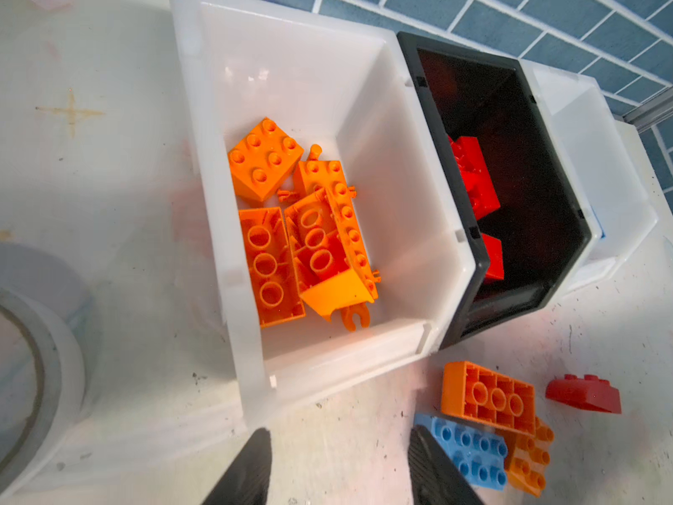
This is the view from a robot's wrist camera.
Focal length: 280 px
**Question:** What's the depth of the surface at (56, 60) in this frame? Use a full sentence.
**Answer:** The camera sees the surface at (56, 60) at a depth of 178 millimeters.

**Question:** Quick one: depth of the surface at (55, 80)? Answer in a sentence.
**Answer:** The distance from the camera to the surface at (55, 80) comes out to 174 millimeters.

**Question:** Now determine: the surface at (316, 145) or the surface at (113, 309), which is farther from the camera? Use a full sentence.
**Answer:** Of the pair the surface at (316, 145) and the surface at (113, 309), the one farther out is the surface at (316, 145).

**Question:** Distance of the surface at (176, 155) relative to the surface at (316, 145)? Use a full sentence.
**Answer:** Measured point to point, the surface at (316, 145) and the surface at (176, 155) are 91 millimeters apart.

